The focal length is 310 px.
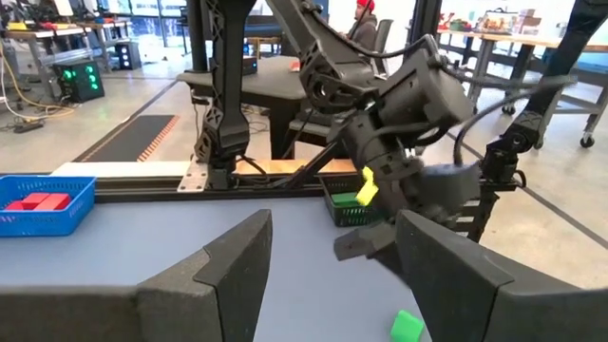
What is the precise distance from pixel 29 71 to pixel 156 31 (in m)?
1.972

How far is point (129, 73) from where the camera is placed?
524.2cm

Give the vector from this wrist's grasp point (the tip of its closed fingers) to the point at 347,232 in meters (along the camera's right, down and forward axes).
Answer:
(0.060, 0.081, 0.419)

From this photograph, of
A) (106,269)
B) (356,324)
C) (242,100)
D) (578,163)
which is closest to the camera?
(356,324)

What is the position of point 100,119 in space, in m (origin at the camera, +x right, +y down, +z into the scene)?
(-2.281, -0.604, 3.370)

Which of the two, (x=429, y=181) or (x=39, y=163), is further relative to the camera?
(x=39, y=163)

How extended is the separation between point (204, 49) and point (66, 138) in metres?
2.769

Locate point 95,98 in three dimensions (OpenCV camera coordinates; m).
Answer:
(-2.877, -1.030, 4.152)

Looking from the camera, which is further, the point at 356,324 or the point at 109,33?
the point at 109,33

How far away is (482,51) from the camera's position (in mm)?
3576

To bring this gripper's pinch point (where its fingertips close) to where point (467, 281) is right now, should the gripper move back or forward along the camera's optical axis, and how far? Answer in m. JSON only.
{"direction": "back", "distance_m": 0.044}

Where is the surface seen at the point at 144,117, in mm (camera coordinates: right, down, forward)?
(-1831, -640, 3463)

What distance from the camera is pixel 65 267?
1.419 ft

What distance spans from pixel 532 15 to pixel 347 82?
4.341 m

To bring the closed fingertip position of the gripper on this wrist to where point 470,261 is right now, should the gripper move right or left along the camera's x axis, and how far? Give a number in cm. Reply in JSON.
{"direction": "right", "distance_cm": 2.6}

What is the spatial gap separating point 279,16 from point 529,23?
14.107ft

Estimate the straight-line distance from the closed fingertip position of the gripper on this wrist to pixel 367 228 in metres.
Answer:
0.171

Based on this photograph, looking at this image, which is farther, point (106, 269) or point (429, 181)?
point (106, 269)

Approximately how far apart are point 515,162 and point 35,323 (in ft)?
2.517

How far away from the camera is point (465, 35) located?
3.528m

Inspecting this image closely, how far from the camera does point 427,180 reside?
28.8 centimetres

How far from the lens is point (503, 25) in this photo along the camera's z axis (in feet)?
11.412

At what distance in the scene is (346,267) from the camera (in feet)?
1.496

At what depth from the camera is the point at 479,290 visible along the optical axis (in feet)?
0.205

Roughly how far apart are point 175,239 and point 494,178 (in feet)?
2.125

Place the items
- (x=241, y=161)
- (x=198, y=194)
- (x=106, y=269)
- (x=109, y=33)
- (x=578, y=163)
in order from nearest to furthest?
(x=106, y=269)
(x=198, y=194)
(x=241, y=161)
(x=578, y=163)
(x=109, y=33)

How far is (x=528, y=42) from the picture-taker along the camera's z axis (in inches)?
115.44
